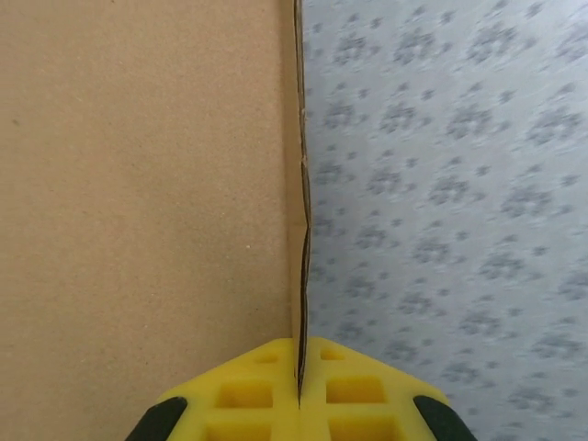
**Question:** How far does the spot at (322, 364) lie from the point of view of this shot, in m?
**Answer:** 0.08 meters

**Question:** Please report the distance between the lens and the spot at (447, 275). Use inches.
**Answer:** 19 inches

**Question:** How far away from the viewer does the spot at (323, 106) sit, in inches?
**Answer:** 21 inches

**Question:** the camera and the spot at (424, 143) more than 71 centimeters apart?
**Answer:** no

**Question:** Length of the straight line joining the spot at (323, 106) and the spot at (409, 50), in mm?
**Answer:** 137 millimeters

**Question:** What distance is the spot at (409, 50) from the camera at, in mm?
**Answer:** 450 millimeters

